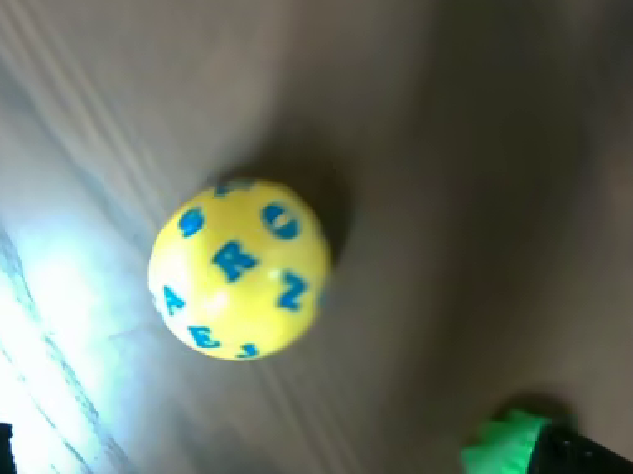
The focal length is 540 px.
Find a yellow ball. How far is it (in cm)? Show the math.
Location: (239, 261)
Opposite edges: (155, 303), (325, 239)
Span in the image = sqrt((325 - 155)^2 + (303 - 239)^2) = 182 px
Actual span: about 6.3 cm
Depth = focal length * actual span / span in the image = 540 * 6.3 / 182 = 18.7 cm
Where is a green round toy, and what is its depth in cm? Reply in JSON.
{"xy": [497, 458], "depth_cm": 23.8}
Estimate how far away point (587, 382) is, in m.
0.261
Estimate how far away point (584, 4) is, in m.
0.228
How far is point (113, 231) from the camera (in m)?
0.229
